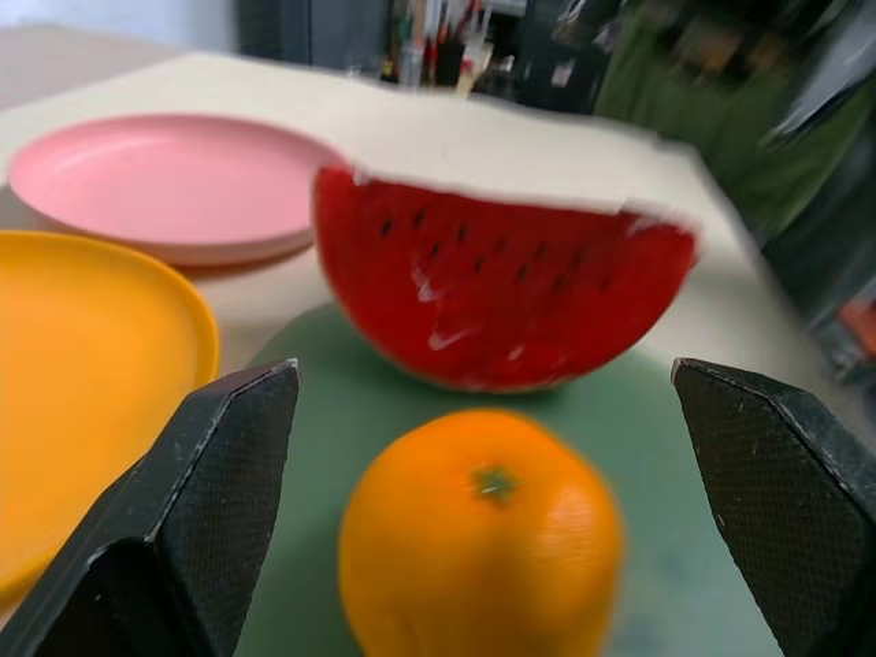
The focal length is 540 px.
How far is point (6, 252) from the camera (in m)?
0.244
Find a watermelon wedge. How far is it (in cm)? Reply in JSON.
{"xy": [498, 294], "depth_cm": 21.5}
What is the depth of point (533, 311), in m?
0.215
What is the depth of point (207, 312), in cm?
22.5
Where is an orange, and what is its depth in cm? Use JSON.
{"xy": [479, 546], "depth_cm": 11.3}
